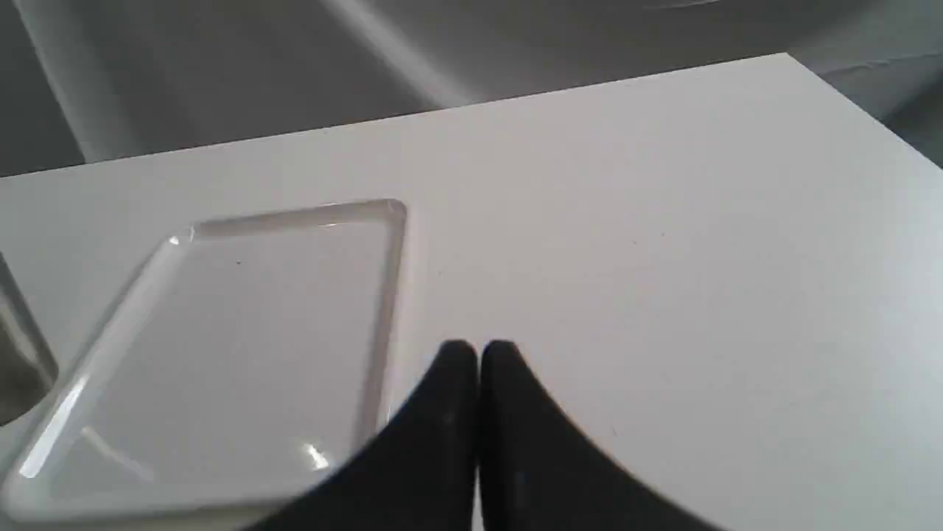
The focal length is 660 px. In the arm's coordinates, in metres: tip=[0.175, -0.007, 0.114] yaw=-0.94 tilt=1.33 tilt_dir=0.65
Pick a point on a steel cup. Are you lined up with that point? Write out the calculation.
Steel cup: pixel (18, 369)
Where the gripper would land, going straight down: below the picture
Gap right in the picture ≈ -0.273 m
Gap up in the picture ≈ 0.179 m
Picture right, in the arm's axes = (cos(yaw), sin(yaw)) = (cos(-0.94), sin(-0.94)) = (0.590, -0.808)
Picture up, in the arm's axes = (-sin(yaw), cos(yaw)) = (0.808, 0.590)
Move = gap right · picture right + gap up · picture up = -0.273 · (0.590, -0.808) + 0.179 · (0.808, 0.590) = (-0.016, 0.326) m
Goal = tip + move = (0.175, -0.007) + (-0.016, 0.326) = (0.159, 0.319) m
Distance to move = √((-0.016)² + 0.326²) = 0.326 m
Lined up (within 0.02 m)? 0.326 ≥ 0.02, so no
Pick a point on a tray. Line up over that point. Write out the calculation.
Tray: pixel (236, 340)
Where the gripper would land, going straight down: below the picture
Gap right in the picture ≈ -0.166 m
Gap up in the picture ≈ 0.218 m
Picture right, in the arm's axes = (cos(yaw), sin(yaw)) = (cos(-0.94), sin(-0.94)) = (0.590, -0.808)
Picture up, in the arm's axes = (-sin(yaw), cos(yaw)) = (0.808, 0.590)
Move = gap right · picture right + gap up · picture up = -0.166 · (0.590, -0.808) + 0.218 · (0.808, 0.590) = (0.078, 0.263) m
Goal = tip + move = (0.175, -0.007) + (0.078, 0.263) = (0.253, 0.256) m
Distance to move = √(0.078² + 0.263²) = 0.274 m
Already lined up (within 0.02 m)? 0.274 ≥ 0.02, so no
